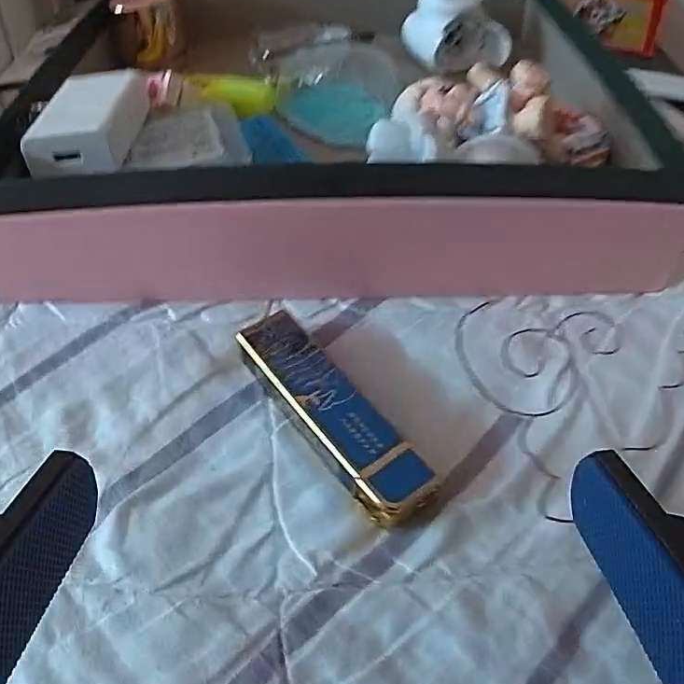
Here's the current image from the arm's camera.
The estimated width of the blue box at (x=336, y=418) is 2.1 centimeters.
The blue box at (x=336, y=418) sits 16.2 centimeters from the camera.
